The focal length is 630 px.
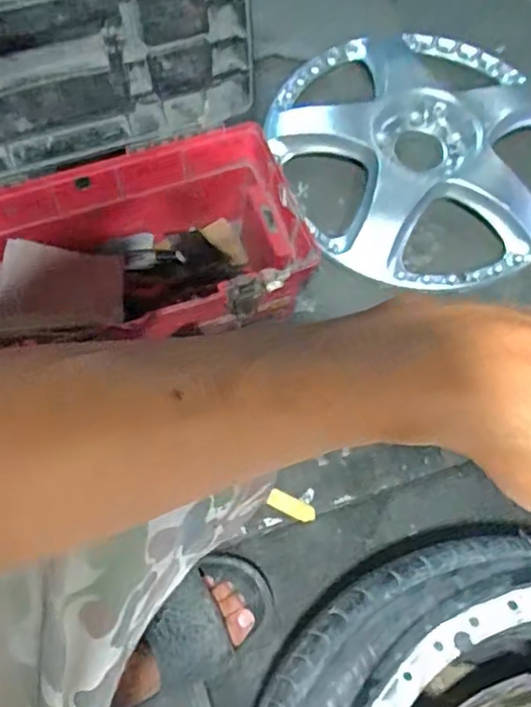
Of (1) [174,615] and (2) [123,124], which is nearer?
(1) [174,615]

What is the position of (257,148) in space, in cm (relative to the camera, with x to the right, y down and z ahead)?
(-0.9, -24.0, 74.1)

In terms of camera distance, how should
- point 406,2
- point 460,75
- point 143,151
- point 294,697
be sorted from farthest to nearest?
point 406,2 > point 460,75 > point 143,151 > point 294,697

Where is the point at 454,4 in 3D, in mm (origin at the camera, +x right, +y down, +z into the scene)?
(450, -831, 1507)

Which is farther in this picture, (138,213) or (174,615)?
(138,213)

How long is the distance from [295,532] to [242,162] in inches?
17.38

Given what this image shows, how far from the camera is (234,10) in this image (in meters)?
0.644

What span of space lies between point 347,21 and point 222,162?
0.999 meters

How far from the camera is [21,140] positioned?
0.683m

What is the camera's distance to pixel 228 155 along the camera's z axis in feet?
2.459

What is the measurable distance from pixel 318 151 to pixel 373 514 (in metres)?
0.501

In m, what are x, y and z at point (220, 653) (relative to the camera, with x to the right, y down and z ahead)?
(-0.045, 0.296, 0.629)

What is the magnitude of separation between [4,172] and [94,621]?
1.814ft

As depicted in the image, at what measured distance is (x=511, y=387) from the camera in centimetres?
17.9

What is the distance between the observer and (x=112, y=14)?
598 millimetres

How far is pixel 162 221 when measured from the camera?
0.815 m

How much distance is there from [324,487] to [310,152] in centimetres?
46.7

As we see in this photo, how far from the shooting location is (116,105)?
27.06 inches

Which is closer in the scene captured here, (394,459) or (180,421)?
(180,421)

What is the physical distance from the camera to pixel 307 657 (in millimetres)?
554

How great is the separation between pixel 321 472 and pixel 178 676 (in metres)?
0.271

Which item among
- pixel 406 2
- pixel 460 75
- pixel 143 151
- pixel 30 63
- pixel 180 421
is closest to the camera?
pixel 180 421

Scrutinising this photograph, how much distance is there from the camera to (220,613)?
0.648 m
